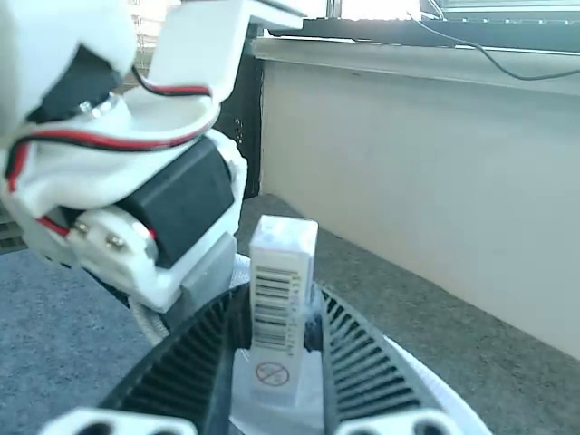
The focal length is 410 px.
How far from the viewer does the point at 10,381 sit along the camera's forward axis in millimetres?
335

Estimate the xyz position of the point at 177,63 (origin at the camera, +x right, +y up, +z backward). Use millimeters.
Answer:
(-36, 46, -121)

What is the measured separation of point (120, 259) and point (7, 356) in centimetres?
36.3

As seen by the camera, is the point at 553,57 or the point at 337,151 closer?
the point at 553,57

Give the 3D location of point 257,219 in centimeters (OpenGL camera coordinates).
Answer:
(-6.9, -0.3, -66.2)

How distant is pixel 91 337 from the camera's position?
392 millimetres

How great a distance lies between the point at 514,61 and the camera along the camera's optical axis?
0.361m

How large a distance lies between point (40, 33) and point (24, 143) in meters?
0.024

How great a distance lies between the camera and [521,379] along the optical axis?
1.246ft

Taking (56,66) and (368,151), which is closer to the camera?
(56,66)

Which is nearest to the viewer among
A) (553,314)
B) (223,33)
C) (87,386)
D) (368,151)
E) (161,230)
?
(161,230)

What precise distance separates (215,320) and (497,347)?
39.9 cm

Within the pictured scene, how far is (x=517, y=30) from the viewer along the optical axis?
1.178 ft

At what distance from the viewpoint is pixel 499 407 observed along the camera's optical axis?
0.348 metres

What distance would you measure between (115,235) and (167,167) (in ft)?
0.064

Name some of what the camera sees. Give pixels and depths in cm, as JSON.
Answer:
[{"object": "wall", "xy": [436, 181], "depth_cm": 48.2}, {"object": "white barcoded block", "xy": [283, 249], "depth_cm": 10.4}]

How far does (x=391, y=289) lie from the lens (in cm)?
50.1

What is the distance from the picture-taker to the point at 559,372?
0.390 m
